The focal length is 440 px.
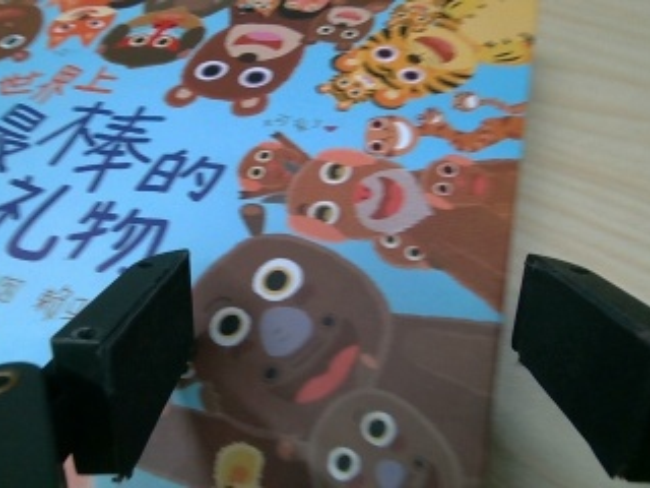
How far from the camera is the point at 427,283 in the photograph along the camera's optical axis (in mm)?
104

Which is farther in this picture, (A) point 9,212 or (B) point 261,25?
(B) point 261,25

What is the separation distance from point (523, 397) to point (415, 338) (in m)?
0.046

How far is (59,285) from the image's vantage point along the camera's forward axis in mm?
113

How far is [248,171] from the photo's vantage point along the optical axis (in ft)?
0.442

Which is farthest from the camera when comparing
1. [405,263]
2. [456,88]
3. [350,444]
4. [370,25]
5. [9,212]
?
[370,25]

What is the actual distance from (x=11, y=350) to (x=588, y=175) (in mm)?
181

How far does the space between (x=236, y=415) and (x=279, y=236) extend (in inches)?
1.80

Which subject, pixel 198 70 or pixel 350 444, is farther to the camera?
pixel 198 70

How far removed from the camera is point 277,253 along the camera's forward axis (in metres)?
0.113

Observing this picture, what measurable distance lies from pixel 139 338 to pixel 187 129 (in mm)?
102

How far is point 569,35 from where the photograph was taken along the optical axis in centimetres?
19.6

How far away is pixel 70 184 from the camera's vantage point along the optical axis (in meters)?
0.140

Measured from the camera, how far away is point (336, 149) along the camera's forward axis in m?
0.138

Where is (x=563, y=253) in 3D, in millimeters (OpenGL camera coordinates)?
(75, -3, -141)

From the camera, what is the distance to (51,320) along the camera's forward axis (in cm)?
10.6

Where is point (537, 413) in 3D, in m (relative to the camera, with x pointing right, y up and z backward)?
(0.056, -0.045, -0.118)

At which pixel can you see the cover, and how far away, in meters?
(287, 204), 0.124 meters
